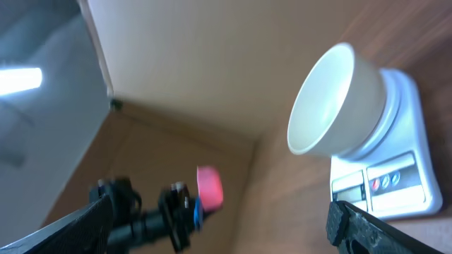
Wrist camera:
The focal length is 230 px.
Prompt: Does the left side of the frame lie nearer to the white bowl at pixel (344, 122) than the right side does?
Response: no

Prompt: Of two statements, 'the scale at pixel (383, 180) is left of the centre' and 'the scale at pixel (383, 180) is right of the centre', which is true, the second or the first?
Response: the second

